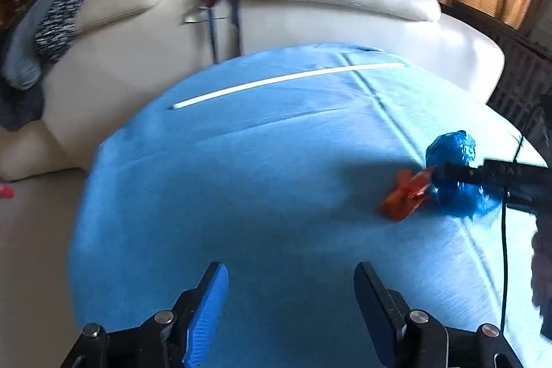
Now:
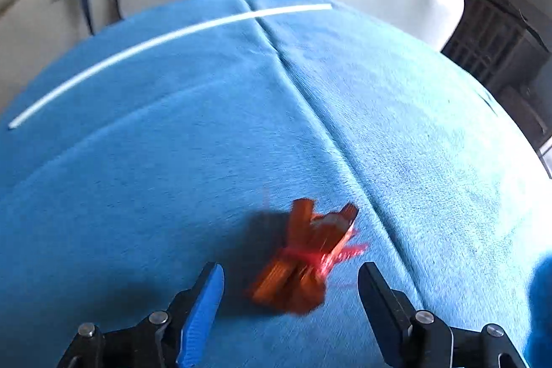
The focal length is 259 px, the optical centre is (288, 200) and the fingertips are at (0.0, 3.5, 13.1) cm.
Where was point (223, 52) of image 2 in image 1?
[340, 92]
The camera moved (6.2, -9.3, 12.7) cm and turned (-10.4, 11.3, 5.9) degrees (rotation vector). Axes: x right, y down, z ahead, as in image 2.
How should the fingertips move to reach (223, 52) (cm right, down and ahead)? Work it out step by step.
Same point in image 1: (340, 92)
Lens distortion: too large to triangulate
Depth by eye ~ 24.6 cm
Right of the camera ~ -7.2 cm
Down from the camera ~ -16.4 cm
From the fingertips = (right, down, depth) - fingertips = (-7.2, -16.4, 24.6) - (0.0, 3.5, 13.1) = (-7.2, -19.9, 11.5) cm
Between the fingers? no
